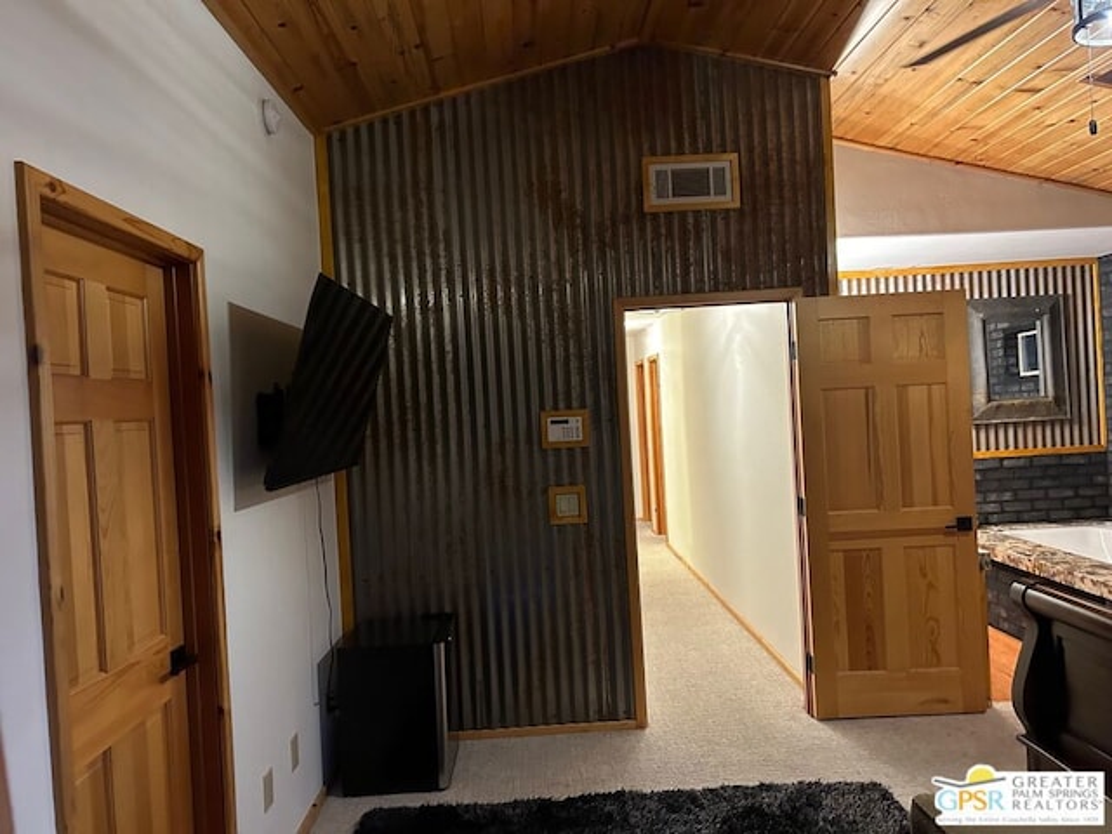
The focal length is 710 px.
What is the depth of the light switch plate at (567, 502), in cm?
337.5
